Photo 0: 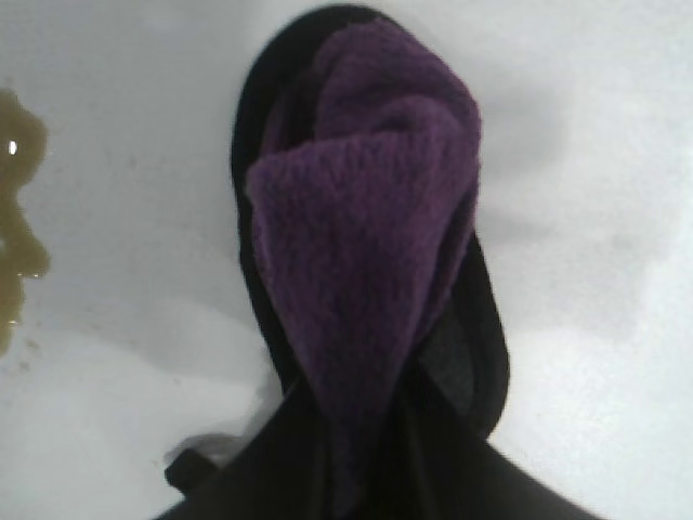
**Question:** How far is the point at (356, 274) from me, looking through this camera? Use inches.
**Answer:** 3.4

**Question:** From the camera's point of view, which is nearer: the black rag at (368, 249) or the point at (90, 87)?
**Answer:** black rag at (368, 249)

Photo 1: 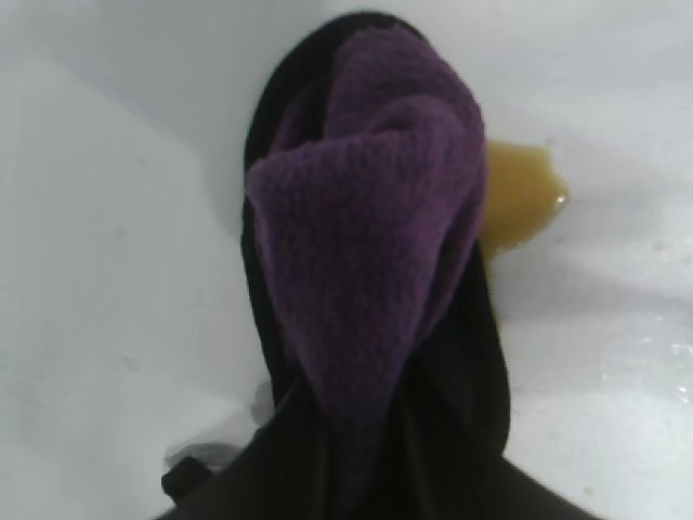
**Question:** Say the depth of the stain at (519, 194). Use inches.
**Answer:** 4.6

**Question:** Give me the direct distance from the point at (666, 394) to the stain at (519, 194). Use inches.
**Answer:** 2.1

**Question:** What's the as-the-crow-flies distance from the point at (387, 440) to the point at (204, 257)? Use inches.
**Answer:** 2.8

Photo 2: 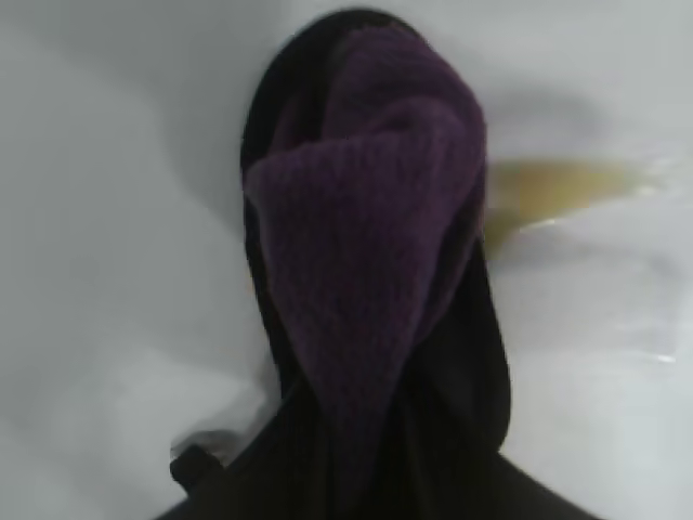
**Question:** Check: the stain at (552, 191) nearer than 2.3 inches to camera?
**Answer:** Nope

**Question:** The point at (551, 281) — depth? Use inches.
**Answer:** 4.9

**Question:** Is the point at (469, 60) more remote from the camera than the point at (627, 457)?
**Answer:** Nope

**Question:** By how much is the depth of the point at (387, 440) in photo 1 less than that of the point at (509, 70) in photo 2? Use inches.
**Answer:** 1.0

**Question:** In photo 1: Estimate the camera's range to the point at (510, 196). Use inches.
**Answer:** 4.6

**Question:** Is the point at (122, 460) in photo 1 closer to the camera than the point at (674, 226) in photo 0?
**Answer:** Nope

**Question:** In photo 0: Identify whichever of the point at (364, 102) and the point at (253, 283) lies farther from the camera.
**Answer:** point at (253, 283)

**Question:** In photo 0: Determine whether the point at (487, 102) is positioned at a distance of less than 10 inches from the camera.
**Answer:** Yep

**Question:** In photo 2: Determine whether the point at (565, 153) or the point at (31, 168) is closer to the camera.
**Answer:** point at (565, 153)

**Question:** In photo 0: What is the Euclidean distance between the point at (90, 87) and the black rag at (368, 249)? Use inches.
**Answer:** 3.0

